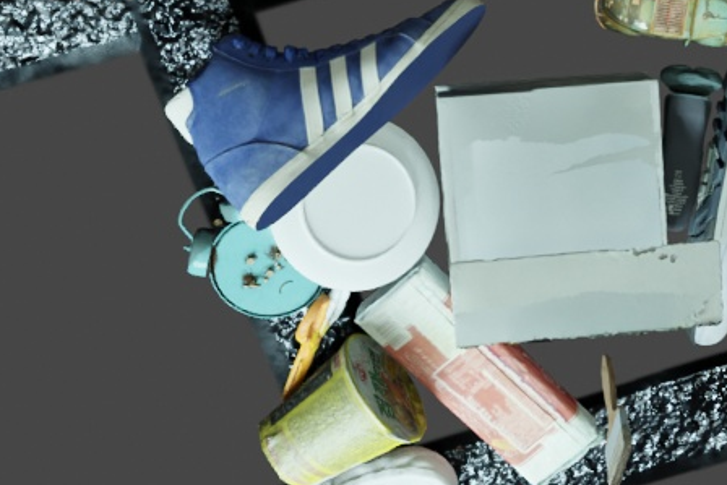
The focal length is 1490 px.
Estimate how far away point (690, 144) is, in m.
1.133
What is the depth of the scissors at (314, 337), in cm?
119.5
